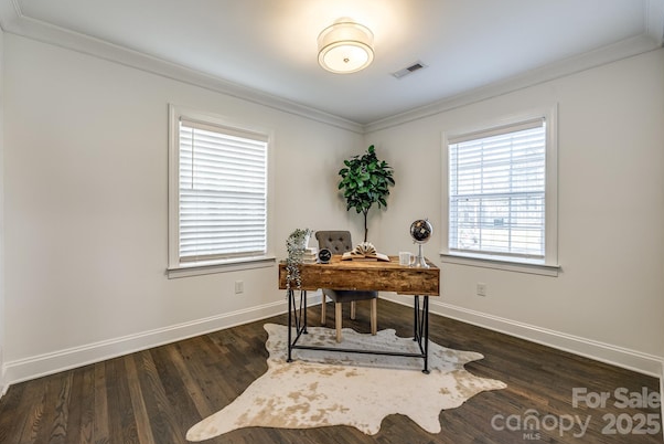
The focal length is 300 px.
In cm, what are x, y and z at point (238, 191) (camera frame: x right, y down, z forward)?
(-103, -34, 334)

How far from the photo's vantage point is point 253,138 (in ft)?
11.2

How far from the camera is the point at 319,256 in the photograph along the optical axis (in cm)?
253

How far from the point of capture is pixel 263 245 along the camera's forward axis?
141 inches

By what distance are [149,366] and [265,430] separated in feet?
4.26

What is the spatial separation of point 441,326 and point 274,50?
318 cm

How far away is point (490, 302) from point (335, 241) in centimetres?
181

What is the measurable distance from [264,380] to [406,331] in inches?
61.7

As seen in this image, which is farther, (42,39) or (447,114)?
(447,114)

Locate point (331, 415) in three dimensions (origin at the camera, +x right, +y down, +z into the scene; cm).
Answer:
(0, 117, 185)

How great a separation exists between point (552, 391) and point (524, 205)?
1660mm

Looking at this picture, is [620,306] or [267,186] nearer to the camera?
[620,306]

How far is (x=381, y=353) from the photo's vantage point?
96.9 inches

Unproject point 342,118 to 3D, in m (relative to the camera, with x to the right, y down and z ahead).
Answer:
(0.15, -1.47, 4.26)

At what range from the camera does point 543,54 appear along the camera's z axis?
101 inches

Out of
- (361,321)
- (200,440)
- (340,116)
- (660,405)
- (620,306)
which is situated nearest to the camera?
(200,440)

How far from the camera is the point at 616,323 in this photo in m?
2.49

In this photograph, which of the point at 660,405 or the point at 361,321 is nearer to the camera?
the point at 660,405

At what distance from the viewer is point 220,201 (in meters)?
3.22

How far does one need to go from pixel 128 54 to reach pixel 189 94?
1.79 feet

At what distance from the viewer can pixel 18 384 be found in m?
2.16

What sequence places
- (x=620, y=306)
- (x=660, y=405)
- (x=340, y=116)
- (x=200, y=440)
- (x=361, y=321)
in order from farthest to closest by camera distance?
(x=340, y=116)
(x=361, y=321)
(x=620, y=306)
(x=660, y=405)
(x=200, y=440)

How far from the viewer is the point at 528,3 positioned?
76.6 inches
